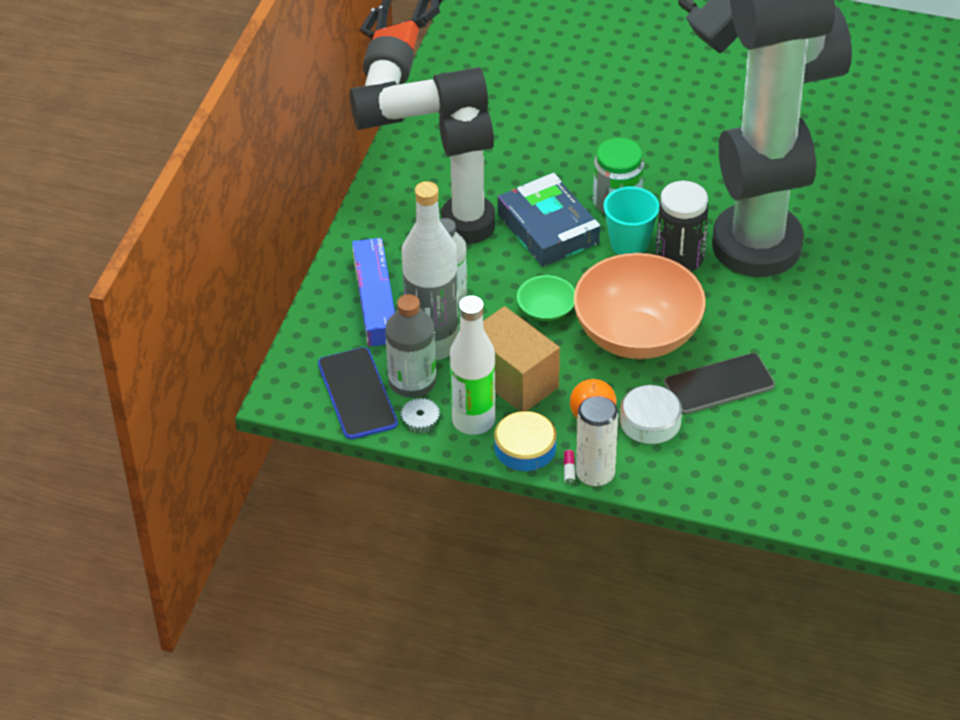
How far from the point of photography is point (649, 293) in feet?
10.635

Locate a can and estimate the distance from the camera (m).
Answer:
(596, 440), 2.943 m

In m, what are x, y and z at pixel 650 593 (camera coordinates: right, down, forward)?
(0.283, 0.388, 3.671)

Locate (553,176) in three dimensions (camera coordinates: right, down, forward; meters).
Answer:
(0.112, -0.281, 3.381)

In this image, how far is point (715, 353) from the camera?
3.183 meters

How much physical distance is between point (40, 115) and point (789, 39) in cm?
200.6

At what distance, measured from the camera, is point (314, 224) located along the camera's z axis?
387.3 cm

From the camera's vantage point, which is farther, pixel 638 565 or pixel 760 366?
pixel 638 565

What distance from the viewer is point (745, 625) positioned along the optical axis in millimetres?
3625

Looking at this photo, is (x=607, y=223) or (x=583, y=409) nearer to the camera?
(x=583, y=409)

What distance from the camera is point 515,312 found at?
10.637 feet

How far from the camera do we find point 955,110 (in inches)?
139.02

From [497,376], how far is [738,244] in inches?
17.53

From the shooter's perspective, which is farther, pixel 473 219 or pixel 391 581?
pixel 391 581

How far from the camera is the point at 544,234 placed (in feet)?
10.812

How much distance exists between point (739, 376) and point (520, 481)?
36.3 centimetres

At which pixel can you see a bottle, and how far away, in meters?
(432, 269), 3.043 meters

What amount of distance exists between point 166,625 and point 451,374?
80.9cm

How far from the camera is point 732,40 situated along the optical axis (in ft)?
10.632
